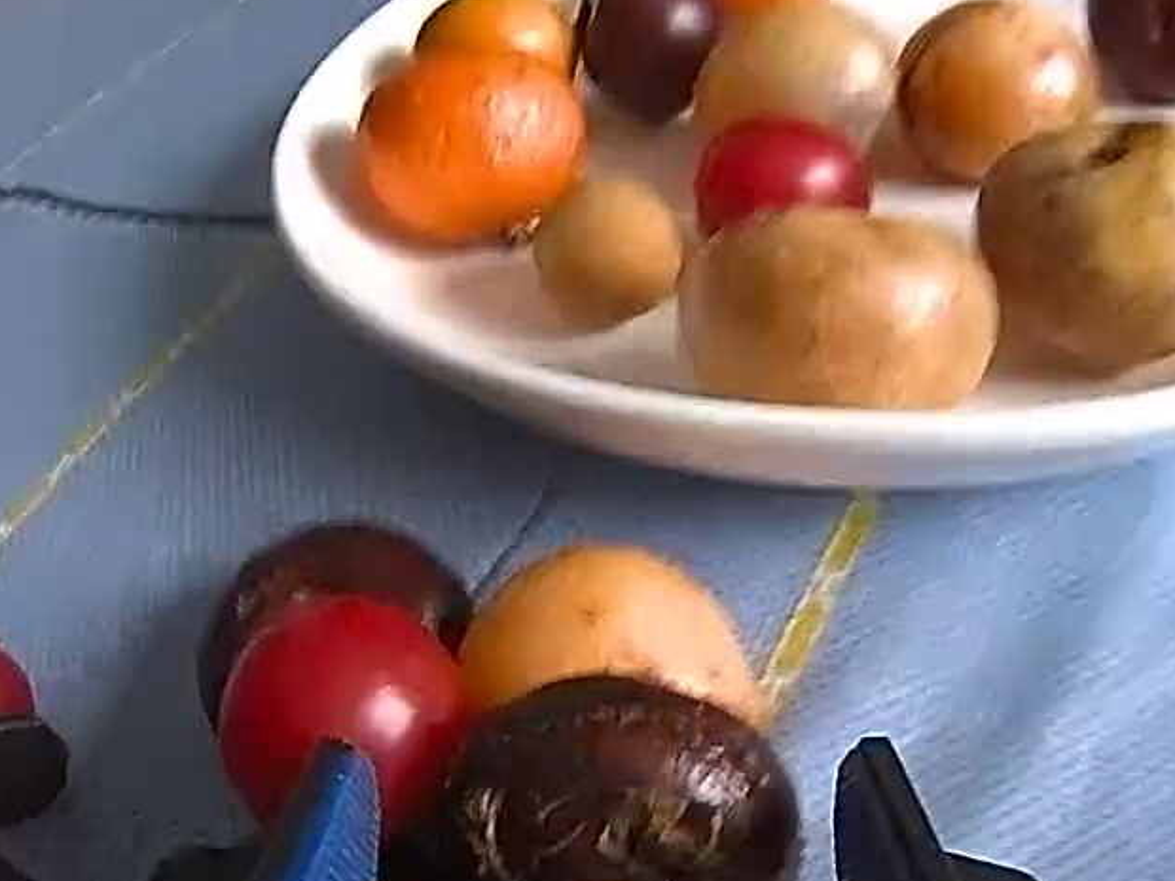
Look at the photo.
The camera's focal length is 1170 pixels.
<question>Can you tell whether the orange fruit at 470,143 is broader than 2 cm? Return a boolean.</question>
<answer>True</answer>
<question>Can you measure the tan round fruit at 597,605 to the orange fruit at 470,143?</question>
<answer>10.9 cm or so.</answer>
<question>How much distance separates the camera from the orange fruit at 470,143?</question>
<answer>21.4 cm, roughly.</answer>
